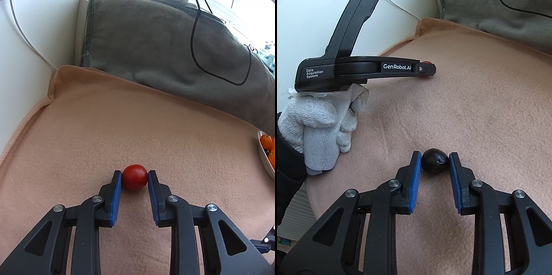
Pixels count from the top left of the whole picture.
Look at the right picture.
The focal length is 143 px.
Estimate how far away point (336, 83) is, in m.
0.098
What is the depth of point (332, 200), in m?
0.115
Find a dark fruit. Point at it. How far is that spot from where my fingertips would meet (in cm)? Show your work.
Where the fingertips would meet: pixel (434, 159), depth ≈ 12.9 cm
Dark fruit: pixel (435, 163), depth ≈ 11.5 cm
Ahead = object depth − fingertip depth = 11.5 − 12.9 = -1.4 cm
Right of the fingertips ≈ 0.0 cm
Down from the fingertips ≈ -0.1 cm
Distance = √(ahead² + right² + down²) = √((-1.4)² + 0.0² + (-0.1)²) = 1.4 cm
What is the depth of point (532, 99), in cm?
15.3
